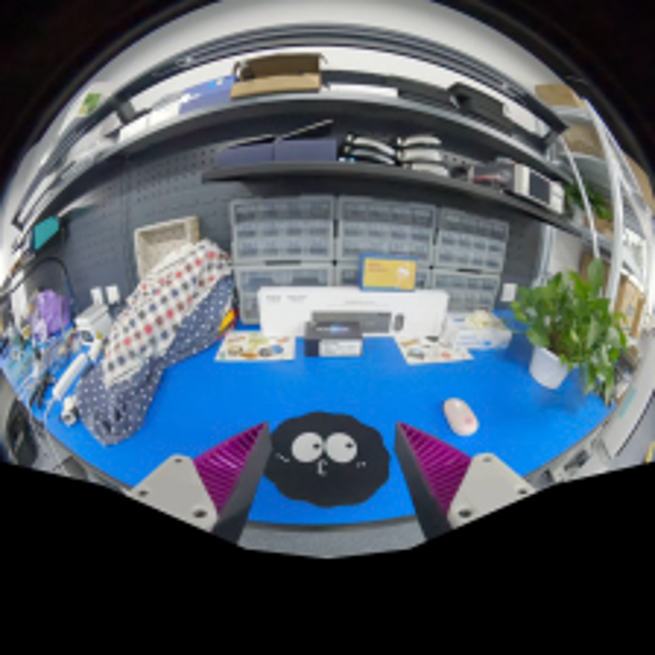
> How far is point 320,536 from where the picture was taken? Answer in a sentence.
Measured from the camera, point 320,536 is 33.4 inches away.
> Please estimate how far the blue mat at pixel 176,434 lies from the small pale pink mouse at pixel 460,416. Answer in a sentence.
Taking depth into account, the blue mat at pixel 176,434 and the small pale pink mouse at pixel 460,416 are 21.5 inches apart.
> Depth-wise, point 217,437 or point 293,270: which comes first? Answer in a sentence.
Looking at point 217,437 and point 293,270, the camera sits closer to point 217,437.
> Would you say the blue mat at pixel 176,434 or point 364,483 is farther from the camera? Answer in a sentence.
Between point 364,483 and the blue mat at pixel 176,434, the one that lies farther from the camera is the blue mat at pixel 176,434.
> Guess how far the small pale pink mouse at pixel 460,416 is from the lens. Answer in a sentence.
As far as I can tell, the small pale pink mouse at pixel 460,416 is 16.4 inches from the camera.
